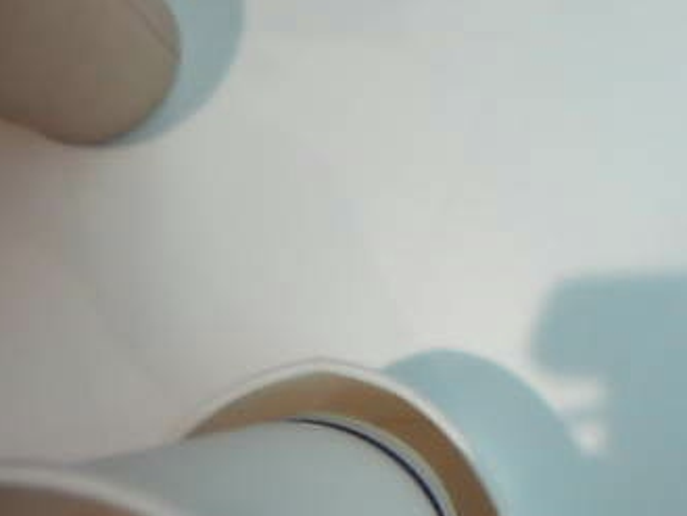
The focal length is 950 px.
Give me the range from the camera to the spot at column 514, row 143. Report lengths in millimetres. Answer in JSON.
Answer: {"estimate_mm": 257}
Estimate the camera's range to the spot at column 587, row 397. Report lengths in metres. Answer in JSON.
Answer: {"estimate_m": 0.241}
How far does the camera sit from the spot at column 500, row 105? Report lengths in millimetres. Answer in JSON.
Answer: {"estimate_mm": 260}
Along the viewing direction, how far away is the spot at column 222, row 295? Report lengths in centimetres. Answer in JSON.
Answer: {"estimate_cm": 27.2}
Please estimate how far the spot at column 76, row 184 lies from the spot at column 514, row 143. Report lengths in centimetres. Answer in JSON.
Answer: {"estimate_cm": 12.7}
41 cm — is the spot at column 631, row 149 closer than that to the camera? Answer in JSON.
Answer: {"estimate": true}
